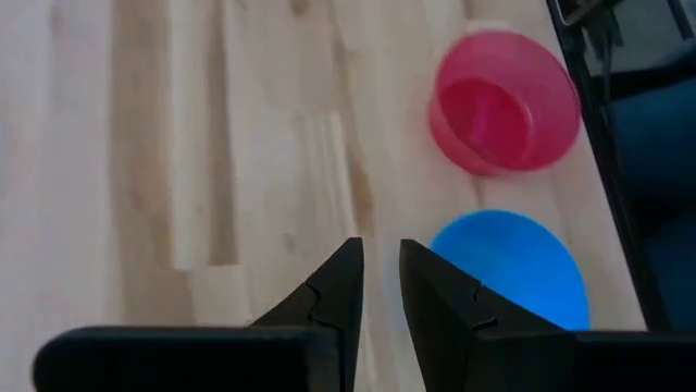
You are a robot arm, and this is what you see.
Prompt: What's the range from the camera to the blue bowl? Tell me briefly.
Response: 27.6 cm from the camera.

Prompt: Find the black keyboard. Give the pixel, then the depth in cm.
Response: I can't answer that: there isn't a black keyboard in the photo.

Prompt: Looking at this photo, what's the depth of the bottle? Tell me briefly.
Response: I can't tell, because I don't see any bottle.

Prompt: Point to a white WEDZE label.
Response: The camera can't see the white WEDZE label from here.

